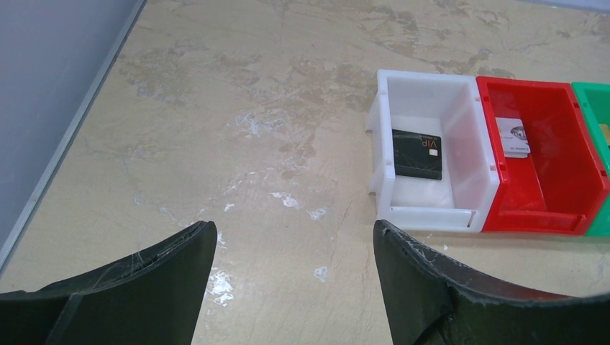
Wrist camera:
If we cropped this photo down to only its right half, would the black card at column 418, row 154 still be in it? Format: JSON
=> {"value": "yes"}
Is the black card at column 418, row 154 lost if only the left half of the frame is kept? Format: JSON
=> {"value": "yes"}
